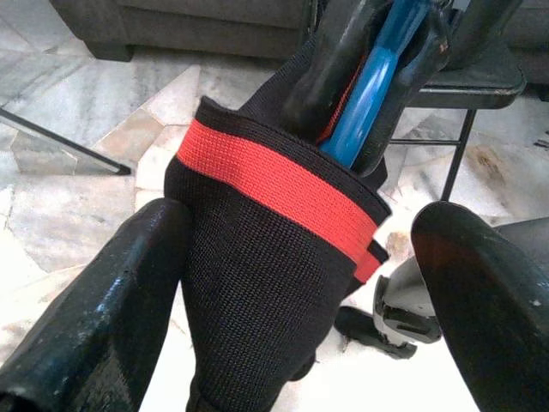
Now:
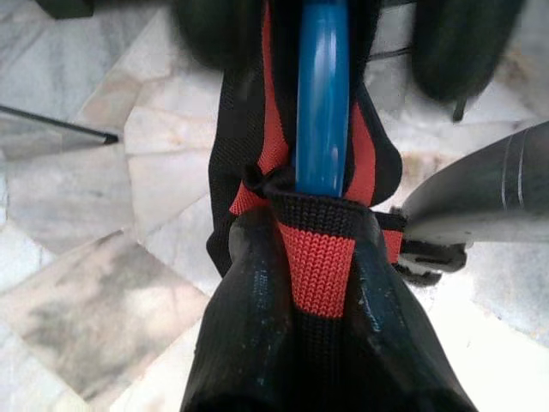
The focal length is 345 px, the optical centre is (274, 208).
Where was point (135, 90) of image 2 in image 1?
[156, 131]
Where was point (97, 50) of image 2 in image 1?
[128, 90]
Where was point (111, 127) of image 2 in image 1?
[126, 160]
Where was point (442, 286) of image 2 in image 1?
[416, 358]
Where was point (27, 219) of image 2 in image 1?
[24, 232]
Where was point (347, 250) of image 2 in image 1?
moved
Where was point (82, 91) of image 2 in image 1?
[106, 123]
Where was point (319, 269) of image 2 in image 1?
moved
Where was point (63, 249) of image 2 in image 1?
[54, 267]
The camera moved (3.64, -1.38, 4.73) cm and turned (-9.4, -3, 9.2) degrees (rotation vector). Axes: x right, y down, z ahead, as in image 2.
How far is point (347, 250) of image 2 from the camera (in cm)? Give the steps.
Same point in image 1: it moved, so can't triangulate
Estimated depth ≈ 5.8 cm
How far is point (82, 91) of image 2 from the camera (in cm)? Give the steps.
Same point in image 1: (106, 123)
Lens distortion: small
Without the rotation = (106, 123) rotated by (9.4, 3, -9.2) degrees = (104, 91)
Disparity in x = 104 − 82 = 22 px
Pixels from centre = 104 − 274 = -170 px
Depth = (focal length × move right − pixels from centre × move ahead) / disparity = (345 × 3.64 − (-170) × 4.73) / 22 = (1255.8 − (-804.1)) / 22 = 2059.9 / 22 = 93.6 cm
